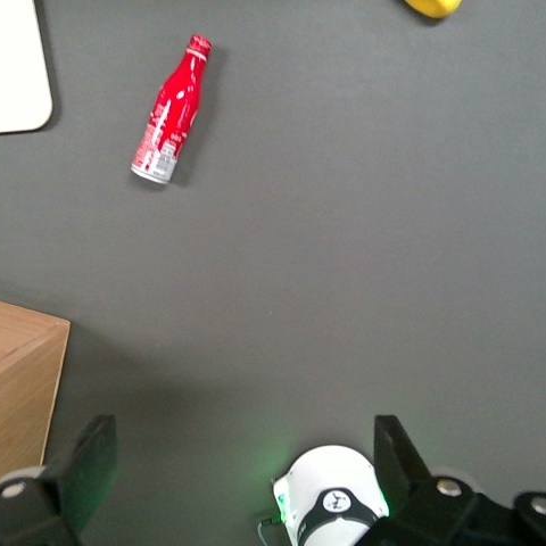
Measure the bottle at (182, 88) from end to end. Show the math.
Actual size ≈ 19.0 cm
Endpoints: (148, 179), (203, 36)
Apparent size = √((203 - 148)² + (179 - 36)²) = 153 px
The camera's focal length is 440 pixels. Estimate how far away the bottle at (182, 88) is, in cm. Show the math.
Depth = focal length × actual size / apparent size = 440 × 19.0 / 153 = 54.6 cm
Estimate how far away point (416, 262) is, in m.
0.632
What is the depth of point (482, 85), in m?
0.581
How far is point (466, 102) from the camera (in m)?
0.586
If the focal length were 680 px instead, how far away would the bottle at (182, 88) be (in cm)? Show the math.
Depth = focal length × actual size / apparent size = 680 × 19.0 / 153 = 84.4 cm
